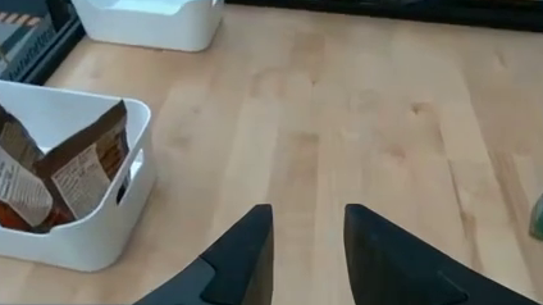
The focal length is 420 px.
Of the surface at 172,145 and the surface at 350,31, which sits deeper in the scene? -> The surface at 350,31
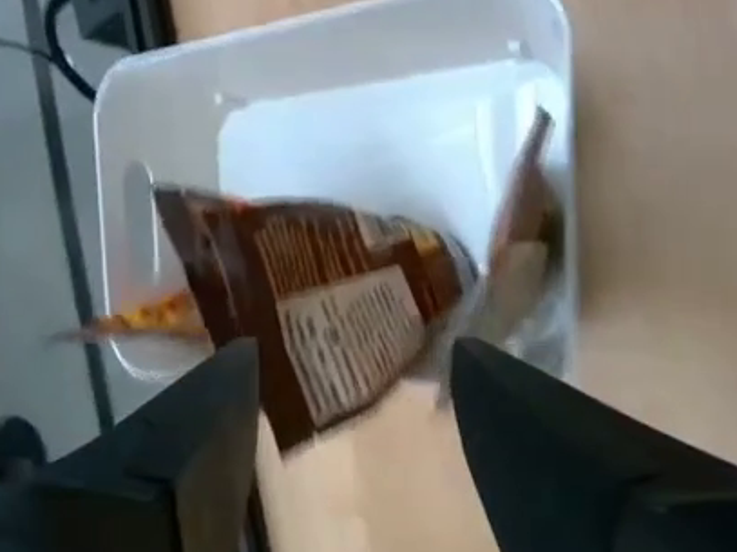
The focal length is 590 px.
Of the surface at 297,2 and the surface at 712,426, which sits deeper in the scene? -> The surface at 297,2
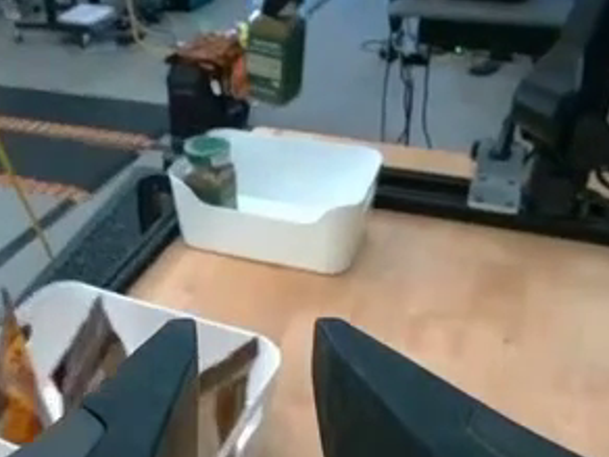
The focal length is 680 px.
Of the surface at 76,42 and the surface at 493,441, which sits deeper in the scene? -> The surface at 76,42
